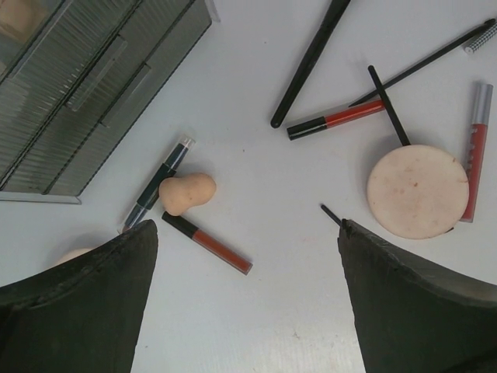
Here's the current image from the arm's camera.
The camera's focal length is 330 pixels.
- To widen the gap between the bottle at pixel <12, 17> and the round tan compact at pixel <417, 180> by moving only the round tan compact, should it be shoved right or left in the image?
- right
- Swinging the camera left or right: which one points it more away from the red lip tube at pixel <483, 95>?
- left
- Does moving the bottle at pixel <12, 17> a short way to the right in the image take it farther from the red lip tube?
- no
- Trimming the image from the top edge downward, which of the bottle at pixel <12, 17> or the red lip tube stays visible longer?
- the red lip tube
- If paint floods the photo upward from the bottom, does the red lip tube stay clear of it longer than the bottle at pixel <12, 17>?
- no
